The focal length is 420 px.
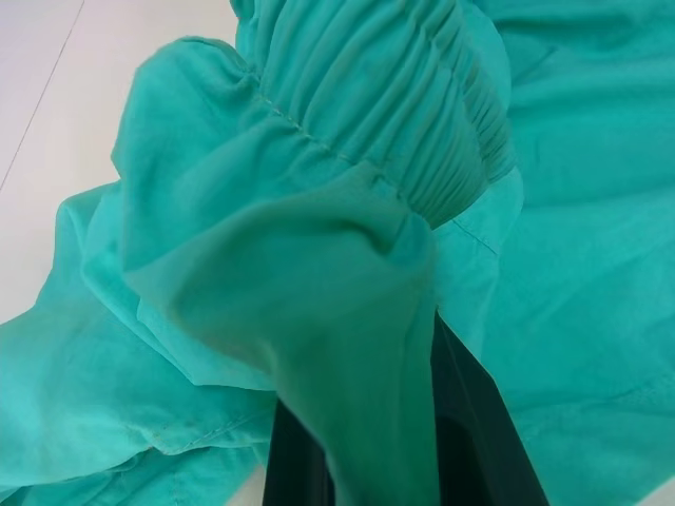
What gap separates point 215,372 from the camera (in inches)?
3.02

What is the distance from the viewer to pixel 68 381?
10.3cm

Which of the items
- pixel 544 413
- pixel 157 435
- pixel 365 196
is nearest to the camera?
pixel 365 196

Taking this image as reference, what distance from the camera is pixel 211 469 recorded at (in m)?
0.136

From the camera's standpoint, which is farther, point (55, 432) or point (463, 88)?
point (55, 432)

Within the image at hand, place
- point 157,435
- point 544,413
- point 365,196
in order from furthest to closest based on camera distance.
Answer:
1. point 544,413
2. point 157,435
3. point 365,196

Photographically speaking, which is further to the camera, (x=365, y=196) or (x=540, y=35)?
(x=540, y=35)

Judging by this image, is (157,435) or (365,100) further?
(157,435)

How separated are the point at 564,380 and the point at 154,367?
0.431 feet

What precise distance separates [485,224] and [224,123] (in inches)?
2.62

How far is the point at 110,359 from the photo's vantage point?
10.2 centimetres

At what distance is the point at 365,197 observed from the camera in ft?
0.228

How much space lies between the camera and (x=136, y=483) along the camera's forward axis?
5.13 inches

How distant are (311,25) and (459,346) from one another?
5.9cm

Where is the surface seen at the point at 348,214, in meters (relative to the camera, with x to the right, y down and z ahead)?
(0.002, -0.007, 0.067)

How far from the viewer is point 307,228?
66 mm

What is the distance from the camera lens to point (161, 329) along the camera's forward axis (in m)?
0.078

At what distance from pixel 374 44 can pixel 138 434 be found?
9.8 cm

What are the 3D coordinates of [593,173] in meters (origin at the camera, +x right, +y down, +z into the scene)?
(0.096, -0.031, 0.155)

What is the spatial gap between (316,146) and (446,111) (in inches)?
0.95

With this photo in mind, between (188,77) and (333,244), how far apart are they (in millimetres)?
45

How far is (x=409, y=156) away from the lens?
0.075 m

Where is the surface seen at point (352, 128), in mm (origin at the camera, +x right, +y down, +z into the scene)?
(3, -22, 72)
